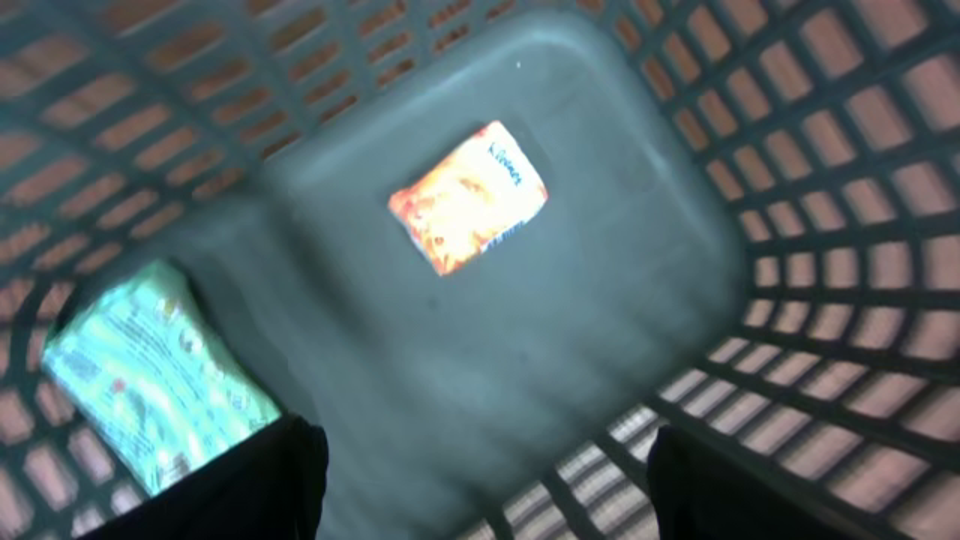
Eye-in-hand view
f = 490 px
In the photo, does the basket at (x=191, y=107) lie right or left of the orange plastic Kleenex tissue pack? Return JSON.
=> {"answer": "left"}
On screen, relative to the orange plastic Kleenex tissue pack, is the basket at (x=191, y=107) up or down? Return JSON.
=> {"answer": "up"}
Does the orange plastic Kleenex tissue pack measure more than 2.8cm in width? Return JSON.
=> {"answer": true}
